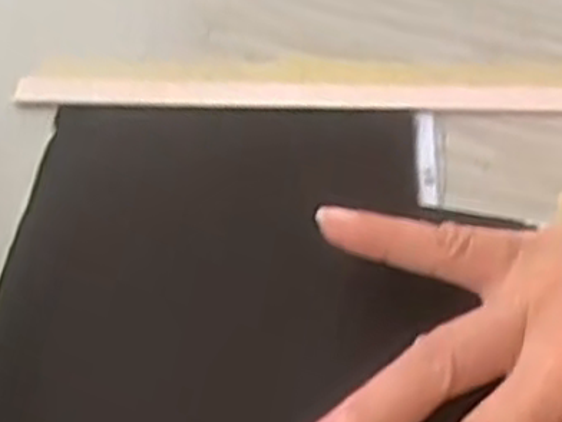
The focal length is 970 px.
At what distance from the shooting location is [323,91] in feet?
1.127

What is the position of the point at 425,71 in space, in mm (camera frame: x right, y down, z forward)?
(52, -51, 350)

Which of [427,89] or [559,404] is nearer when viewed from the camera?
[559,404]

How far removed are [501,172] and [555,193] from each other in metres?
0.020

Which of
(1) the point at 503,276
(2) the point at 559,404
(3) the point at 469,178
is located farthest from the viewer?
(3) the point at 469,178

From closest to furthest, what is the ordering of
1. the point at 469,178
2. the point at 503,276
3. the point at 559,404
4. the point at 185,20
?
the point at 559,404 < the point at 503,276 < the point at 469,178 < the point at 185,20

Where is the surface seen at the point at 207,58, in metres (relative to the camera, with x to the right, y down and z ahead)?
(-0.027, -0.056, 0.357)

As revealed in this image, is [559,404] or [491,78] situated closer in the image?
[559,404]

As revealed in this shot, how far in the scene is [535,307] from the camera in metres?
0.273

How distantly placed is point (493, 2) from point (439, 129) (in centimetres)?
6.3

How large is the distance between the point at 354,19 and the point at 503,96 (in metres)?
0.064

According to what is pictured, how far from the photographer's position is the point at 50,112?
1.122 ft

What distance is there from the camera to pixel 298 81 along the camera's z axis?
34.8cm

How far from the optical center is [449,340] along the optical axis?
0.899 feet

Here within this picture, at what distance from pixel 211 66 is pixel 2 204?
8.7 centimetres

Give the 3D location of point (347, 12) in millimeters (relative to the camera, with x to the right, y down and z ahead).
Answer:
(25, -75, 365)

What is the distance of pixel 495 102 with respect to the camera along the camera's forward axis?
1.119ft

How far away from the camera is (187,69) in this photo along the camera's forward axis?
353mm

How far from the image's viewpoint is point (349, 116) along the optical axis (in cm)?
34.1

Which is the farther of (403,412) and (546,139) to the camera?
(546,139)

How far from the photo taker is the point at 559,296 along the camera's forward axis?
27.2cm

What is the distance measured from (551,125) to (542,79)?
0.75 inches

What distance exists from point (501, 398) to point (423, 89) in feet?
0.411
